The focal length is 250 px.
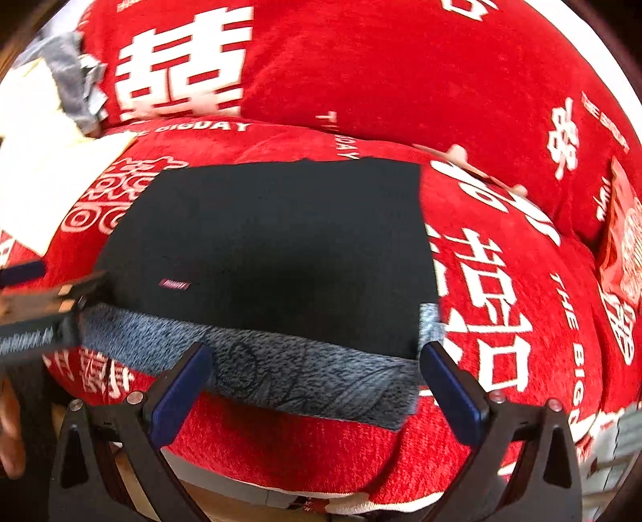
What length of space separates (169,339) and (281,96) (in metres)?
0.45

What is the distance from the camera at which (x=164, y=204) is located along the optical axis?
0.602 feet

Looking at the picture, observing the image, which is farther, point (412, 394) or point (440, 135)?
point (440, 135)

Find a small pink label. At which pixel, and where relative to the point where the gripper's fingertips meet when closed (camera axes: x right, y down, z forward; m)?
[175,284], offset (-0.087, -0.030, 0.005)

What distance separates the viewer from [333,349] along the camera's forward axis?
118mm

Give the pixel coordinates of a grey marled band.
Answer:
[305, 374]

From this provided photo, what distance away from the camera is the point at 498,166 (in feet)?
1.23

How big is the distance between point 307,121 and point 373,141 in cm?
13.2

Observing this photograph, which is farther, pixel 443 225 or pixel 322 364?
pixel 443 225

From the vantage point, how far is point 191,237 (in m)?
0.16

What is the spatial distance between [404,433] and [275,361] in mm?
122

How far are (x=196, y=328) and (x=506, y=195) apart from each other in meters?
0.61

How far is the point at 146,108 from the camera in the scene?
15.10 inches

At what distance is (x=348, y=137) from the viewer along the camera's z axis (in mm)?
432

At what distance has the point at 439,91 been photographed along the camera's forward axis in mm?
300

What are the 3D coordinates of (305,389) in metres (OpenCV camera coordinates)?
(-0.005, 0.057, 0.111)

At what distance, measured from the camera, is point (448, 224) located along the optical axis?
27.9 cm

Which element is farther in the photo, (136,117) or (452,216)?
(136,117)

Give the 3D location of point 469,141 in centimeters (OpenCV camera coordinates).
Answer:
(29.4, -25.3, 35.5)
